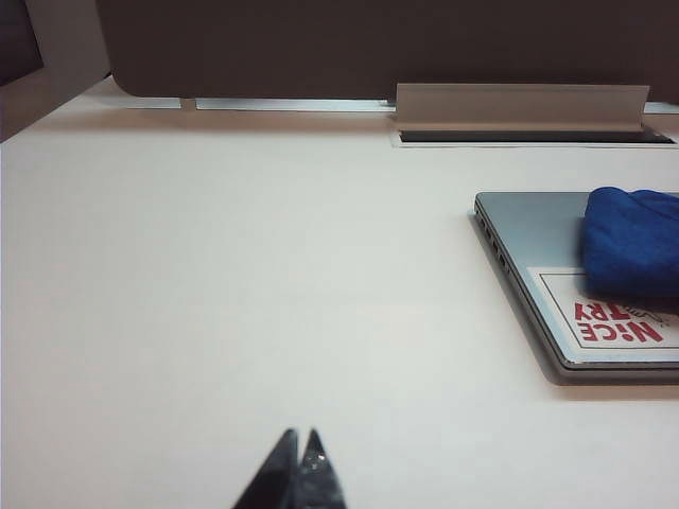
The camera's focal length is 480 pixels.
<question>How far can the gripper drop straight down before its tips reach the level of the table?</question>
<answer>14 cm.</answer>
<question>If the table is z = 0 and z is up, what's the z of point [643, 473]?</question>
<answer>0 cm.</answer>
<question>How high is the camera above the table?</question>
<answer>22 cm.</answer>
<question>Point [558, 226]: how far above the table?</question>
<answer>2 cm.</answer>
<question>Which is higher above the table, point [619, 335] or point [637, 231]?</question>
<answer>Point [637, 231].</answer>
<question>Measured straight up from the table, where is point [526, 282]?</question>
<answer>2 cm.</answer>
